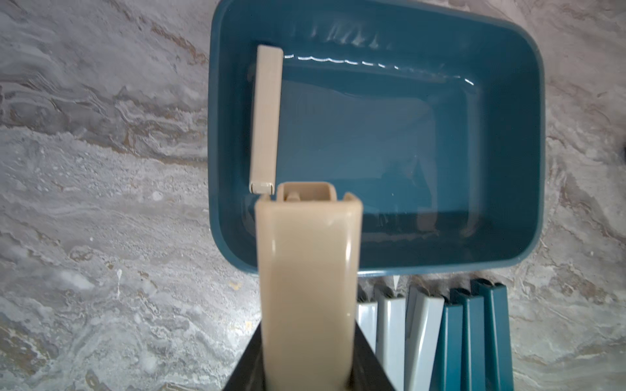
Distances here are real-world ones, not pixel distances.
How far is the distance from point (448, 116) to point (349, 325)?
314 millimetres

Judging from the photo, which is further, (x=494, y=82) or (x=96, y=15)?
(x=494, y=82)

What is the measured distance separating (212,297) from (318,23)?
0.292 m

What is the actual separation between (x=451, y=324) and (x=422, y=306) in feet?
0.149

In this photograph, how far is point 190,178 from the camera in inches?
9.60

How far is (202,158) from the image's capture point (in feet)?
0.807

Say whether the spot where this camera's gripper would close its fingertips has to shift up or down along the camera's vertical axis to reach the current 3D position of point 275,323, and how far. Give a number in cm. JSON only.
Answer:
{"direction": "up", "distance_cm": 1.7}

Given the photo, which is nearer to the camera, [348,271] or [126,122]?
[348,271]

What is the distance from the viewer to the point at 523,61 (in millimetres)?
236

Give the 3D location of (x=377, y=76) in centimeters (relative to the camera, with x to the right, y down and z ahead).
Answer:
(8.5, -14.1, 26.9)

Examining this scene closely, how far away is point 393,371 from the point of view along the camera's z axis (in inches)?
9.73

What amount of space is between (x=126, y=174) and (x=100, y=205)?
3.9 centimetres

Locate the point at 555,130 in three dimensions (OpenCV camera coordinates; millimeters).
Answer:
(371, -96, 328)

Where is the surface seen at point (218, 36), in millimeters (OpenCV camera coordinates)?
(-74, -125, 180)

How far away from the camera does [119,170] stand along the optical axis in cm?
23.2

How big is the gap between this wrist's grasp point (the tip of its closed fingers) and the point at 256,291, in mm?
179

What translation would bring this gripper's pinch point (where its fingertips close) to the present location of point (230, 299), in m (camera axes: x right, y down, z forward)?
(-0.089, 0.058, 0.156)

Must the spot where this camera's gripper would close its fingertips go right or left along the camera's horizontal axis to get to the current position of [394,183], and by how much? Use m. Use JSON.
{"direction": "right", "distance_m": 0.110}

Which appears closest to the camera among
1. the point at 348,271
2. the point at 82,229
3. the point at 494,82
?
the point at 348,271

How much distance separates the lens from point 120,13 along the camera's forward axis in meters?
0.232

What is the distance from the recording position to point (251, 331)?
0.839 feet

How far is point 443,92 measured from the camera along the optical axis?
0.943 ft

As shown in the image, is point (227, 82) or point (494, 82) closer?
point (227, 82)

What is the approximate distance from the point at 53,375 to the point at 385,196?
398 millimetres

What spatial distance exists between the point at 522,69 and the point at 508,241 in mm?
178

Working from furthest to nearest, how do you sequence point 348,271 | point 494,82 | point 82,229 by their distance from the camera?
point 494,82 > point 82,229 > point 348,271

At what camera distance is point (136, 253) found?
0.769 ft
